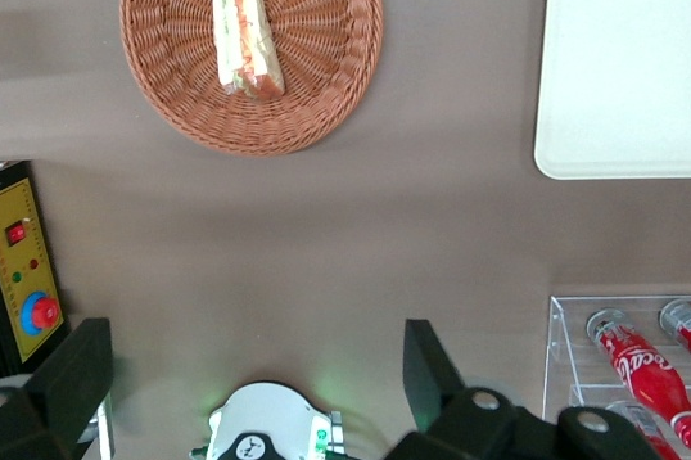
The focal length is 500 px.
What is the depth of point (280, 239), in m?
0.670
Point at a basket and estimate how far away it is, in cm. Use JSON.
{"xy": [161, 71], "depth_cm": 59.1}
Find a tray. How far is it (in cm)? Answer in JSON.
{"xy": [629, 59], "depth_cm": 54.3}
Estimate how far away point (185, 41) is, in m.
0.597
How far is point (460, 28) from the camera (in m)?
0.559
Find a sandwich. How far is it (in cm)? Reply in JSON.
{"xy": [245, 32], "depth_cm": 51.0}
